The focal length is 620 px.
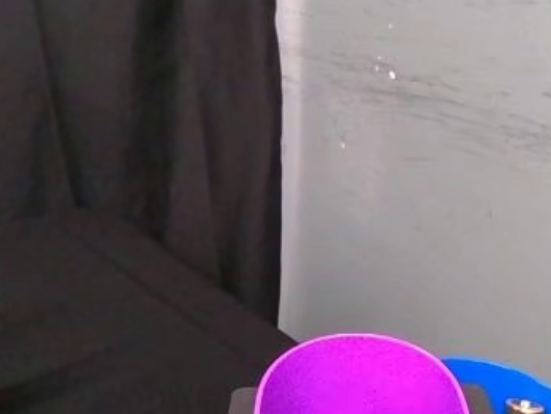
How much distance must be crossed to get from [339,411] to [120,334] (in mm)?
445

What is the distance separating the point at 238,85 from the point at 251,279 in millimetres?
308

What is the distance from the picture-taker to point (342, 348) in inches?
6.41

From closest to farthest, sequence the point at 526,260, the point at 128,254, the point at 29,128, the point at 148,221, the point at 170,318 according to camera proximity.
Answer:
the point at 170,318
the point at 526,260
the point at 128,254
the point at 29,128
the point at 148,221

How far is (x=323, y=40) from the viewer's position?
0.856 meters

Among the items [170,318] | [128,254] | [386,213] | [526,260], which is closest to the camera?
[170,318]

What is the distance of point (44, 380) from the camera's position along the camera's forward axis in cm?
51.9

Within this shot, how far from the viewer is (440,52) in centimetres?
70.6

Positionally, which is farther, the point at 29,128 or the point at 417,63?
the point at 29,128

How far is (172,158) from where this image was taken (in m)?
0.901

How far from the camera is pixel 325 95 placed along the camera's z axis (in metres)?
0.881

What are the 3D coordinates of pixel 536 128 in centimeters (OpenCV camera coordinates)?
(27.2, -8.2, 63.2)

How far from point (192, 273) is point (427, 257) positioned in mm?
311

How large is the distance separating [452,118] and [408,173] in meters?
0.105

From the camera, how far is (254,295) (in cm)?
100.4

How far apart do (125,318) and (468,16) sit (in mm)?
479

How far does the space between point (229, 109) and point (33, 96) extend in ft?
0.843

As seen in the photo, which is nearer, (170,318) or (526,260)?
(170,318)

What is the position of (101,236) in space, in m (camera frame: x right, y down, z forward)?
(-0.214, 0.037, 0.779)

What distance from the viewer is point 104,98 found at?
2.704ft

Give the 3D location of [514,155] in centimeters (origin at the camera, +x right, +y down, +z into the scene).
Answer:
(26.0, -5.7, 66.2)

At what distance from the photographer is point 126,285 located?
26.09 inches
